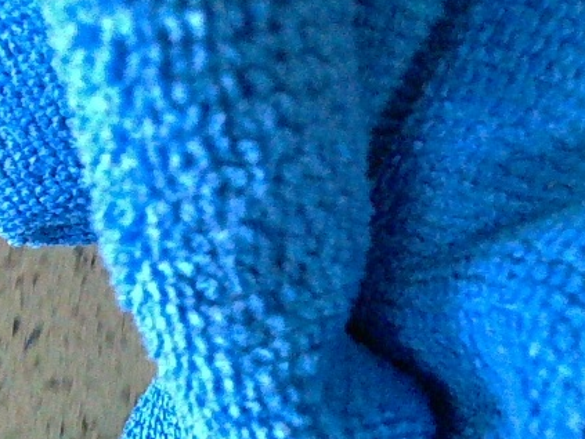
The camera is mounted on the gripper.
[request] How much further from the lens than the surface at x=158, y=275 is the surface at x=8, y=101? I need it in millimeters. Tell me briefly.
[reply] It's 20 mm deeper.
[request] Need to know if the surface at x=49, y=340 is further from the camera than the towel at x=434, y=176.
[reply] Yes
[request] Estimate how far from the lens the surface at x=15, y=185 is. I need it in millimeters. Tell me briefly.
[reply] Approximately 81 mm.
